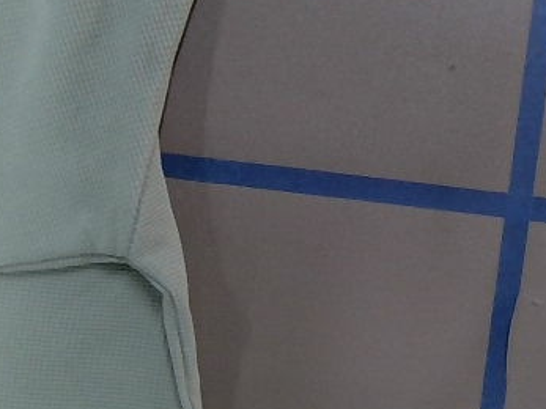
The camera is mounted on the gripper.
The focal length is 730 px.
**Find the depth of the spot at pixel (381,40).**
About 289 mm.

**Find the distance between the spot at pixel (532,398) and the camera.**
About 281 mm.

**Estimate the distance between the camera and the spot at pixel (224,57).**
About 297 mm.

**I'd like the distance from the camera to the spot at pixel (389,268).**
About 288 mm.

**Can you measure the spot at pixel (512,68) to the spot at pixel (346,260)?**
About 101 mm.

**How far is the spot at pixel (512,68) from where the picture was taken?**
About 283 mm.

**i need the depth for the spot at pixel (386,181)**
About 288 mm.

